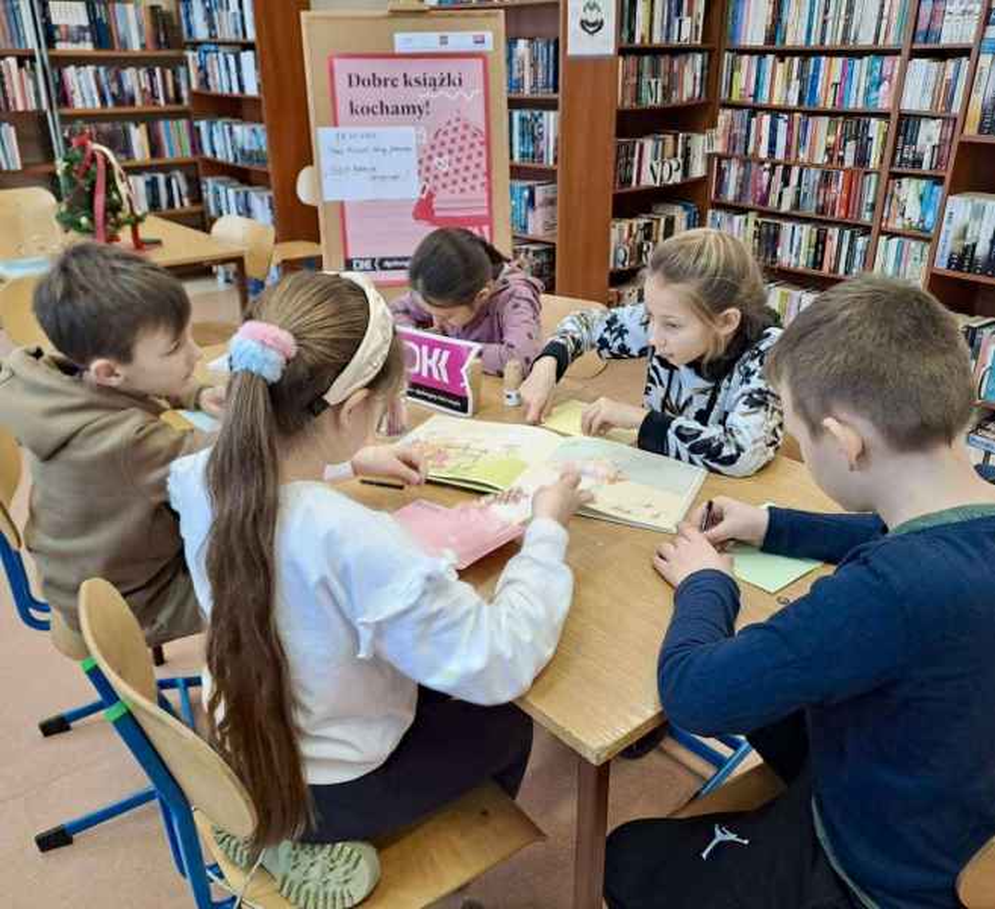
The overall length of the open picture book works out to 1.5 ft.
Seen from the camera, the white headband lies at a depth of 5.2 ft.
